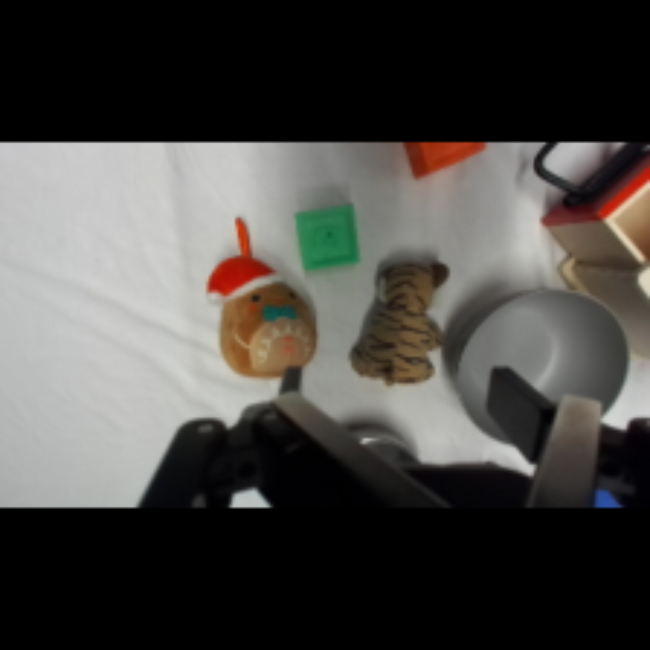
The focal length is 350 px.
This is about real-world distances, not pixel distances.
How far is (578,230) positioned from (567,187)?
0.140 ft

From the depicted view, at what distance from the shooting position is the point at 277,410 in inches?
4.25

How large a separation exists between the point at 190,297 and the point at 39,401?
239 mm

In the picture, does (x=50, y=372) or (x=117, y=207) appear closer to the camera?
(x=117, y=207)

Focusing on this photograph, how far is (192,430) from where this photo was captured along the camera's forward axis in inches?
3.99

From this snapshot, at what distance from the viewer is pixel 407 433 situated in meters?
0.45

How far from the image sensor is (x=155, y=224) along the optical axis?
1.253 ft

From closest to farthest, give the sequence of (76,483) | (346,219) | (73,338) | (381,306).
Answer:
(346,219), (381,306), (73,338), (76,483)

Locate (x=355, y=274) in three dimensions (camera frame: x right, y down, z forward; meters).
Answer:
(0.033, -0.063, 0.398)

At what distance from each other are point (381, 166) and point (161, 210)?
0.788 ft

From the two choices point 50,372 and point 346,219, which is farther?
point 50,372

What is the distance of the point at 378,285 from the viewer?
15.22 inches

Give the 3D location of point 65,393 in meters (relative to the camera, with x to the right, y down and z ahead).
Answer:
(-0.322, 0.079, 0.432)

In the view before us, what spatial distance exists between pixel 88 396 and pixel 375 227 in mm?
402

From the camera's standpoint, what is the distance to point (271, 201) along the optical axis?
14.83 inches

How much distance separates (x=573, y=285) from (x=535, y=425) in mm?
355

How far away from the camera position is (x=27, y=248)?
1.270 feet

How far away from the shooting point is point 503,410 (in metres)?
0.14

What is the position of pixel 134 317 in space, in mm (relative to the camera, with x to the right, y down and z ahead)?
(-222, -14, 408)

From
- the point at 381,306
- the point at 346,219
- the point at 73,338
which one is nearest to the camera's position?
the point at 346,219

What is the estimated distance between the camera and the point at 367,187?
374mm

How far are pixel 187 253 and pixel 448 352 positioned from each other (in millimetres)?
323

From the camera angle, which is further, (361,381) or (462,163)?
(361,381)
